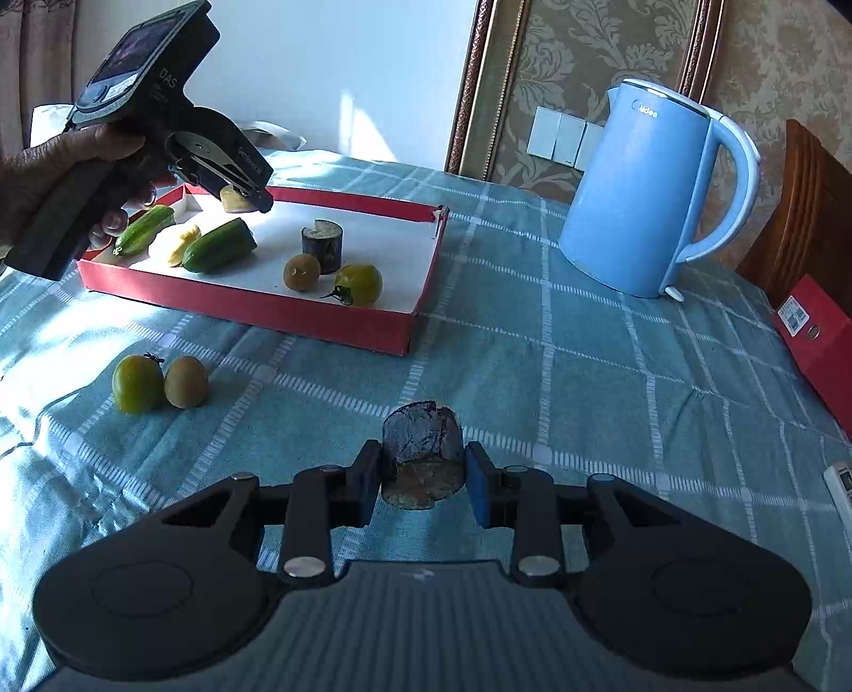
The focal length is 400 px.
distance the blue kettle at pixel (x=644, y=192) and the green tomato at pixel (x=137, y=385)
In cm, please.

About 46.2 centimetres

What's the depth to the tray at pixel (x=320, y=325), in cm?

About 25.7 centimetres

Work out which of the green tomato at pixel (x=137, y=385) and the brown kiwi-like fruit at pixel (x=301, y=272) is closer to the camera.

The green tomato

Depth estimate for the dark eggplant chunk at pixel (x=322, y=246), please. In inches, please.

About 12.1 inches

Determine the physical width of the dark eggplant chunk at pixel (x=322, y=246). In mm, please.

About 33 millimetres

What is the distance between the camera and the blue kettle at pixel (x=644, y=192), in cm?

About 34.3 centimetres

